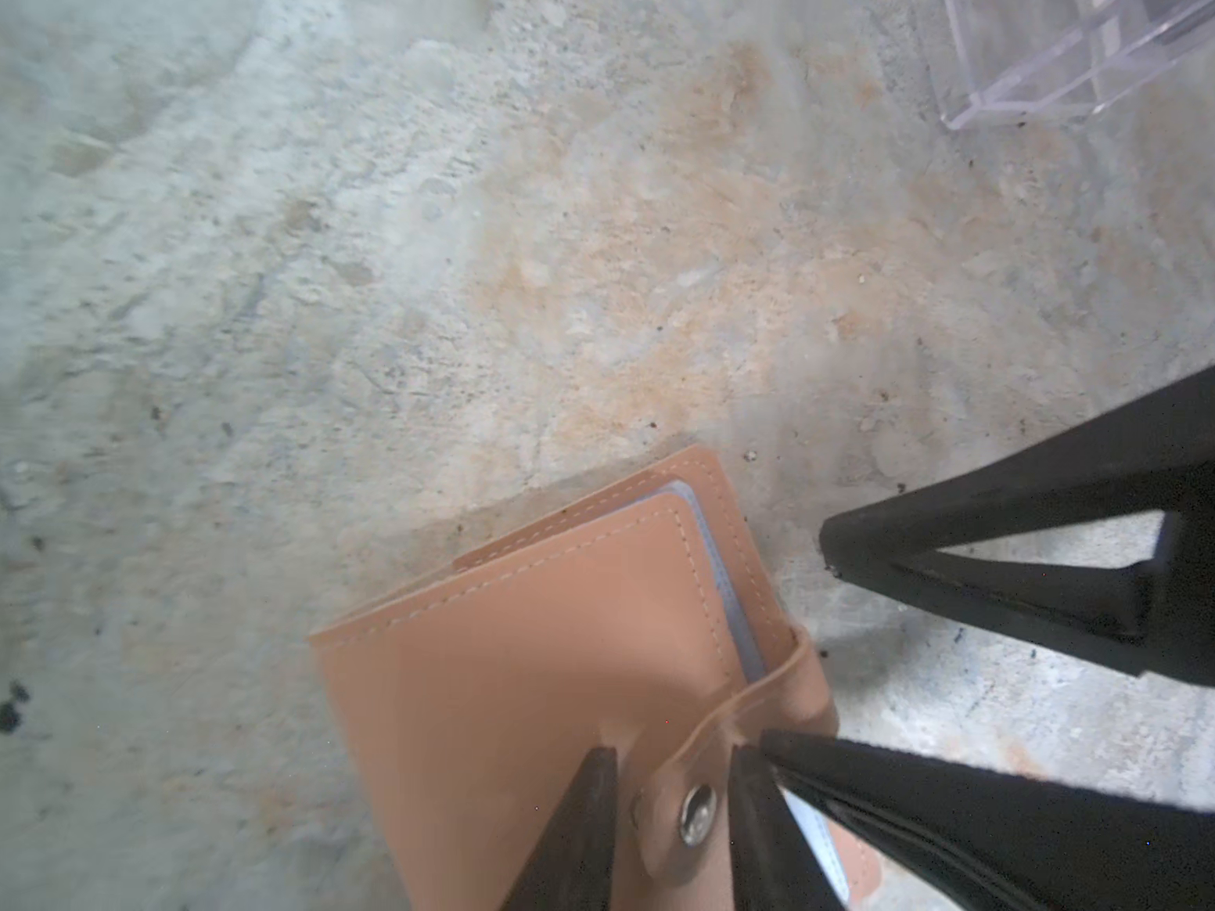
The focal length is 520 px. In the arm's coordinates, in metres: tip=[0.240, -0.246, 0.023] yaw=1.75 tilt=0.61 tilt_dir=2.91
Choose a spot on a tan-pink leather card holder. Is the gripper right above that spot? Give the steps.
Tan-pink leather card holder: at (515, 678)
Where the gripper would land: (653, 742)
Gap right in the picture ≈ -0.027 m
Gap up in the picture ≈ 0.013 m
Picture right, in the arm's axes = (cos(yaw), sin(yaw)) = (cos(1.75), sin(1.75)) = (-0.178, 0.984)
Picture up, in the arm's axes = (-sin(yaw), cos(yaw)) = (-0.984, -0.178)
Move = gap right * picture right + gap up * picture up = -0.027 * (-0.178, 0.984) + 0.013 * (-0.984, -0.178) = (-0.008, -0.029) m
New position = tip + move = (0.240, -0.246) + (-0.008, -0.029) = (0.232, -0.275) m
Distance to move = sqrt((-0.008)^2 + (-0.029)^2) = 0.030 m
Lined up (within 0.02 m)? 0.030 >= 0.02, so no
